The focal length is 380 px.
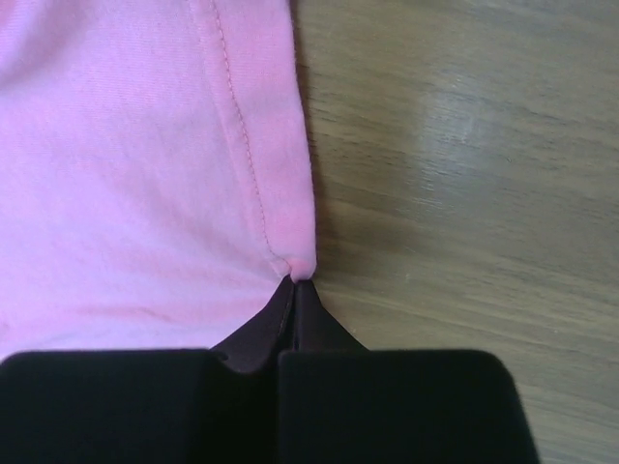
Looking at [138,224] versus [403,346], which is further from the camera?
[403,346]

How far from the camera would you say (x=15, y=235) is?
0.489ft

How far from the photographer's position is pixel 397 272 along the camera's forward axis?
5.57 inches

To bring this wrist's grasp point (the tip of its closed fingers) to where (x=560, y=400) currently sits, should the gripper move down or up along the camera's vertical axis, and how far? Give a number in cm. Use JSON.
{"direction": "down", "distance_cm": 6.0}

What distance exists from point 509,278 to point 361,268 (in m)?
0.05

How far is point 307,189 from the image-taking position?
0.399 ft

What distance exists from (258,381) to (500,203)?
0.10 metres

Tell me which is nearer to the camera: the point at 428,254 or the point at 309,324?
the point at 309,324

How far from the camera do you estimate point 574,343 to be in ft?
0.50

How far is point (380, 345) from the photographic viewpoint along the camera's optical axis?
0.562 ft

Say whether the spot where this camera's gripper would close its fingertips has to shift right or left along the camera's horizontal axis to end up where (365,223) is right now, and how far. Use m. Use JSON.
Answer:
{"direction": "right", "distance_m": 0.023}

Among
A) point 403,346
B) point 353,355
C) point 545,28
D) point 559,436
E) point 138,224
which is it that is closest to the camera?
point 353,355

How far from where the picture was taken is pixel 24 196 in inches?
5.37

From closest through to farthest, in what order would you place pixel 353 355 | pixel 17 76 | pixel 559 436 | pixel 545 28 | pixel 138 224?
1. pixel 353 355
2. pixel 545 28
3. pixel 17 76
4. pixel 138 224
5. pixel 559 436

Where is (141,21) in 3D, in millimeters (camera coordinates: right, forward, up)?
(-44, 98, 55)

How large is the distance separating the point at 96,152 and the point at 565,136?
13.9 centimetres

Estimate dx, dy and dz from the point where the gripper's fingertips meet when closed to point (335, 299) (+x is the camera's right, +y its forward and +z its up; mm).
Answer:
(15, 7, -7)

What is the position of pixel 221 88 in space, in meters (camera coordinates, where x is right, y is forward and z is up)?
(-0.025, 0.105, 0.040)

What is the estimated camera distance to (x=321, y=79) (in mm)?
101

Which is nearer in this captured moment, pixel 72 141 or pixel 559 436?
pixel 72 141

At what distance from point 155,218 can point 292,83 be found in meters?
0.07

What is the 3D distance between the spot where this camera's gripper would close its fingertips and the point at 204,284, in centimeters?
3.8

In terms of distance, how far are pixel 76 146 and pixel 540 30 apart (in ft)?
0.44

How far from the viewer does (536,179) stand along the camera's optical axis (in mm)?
111

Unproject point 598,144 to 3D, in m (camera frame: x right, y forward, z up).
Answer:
(0.077, 0.102, 0.024)

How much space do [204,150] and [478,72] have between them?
0.259 feet

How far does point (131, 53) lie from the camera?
0.10 metres
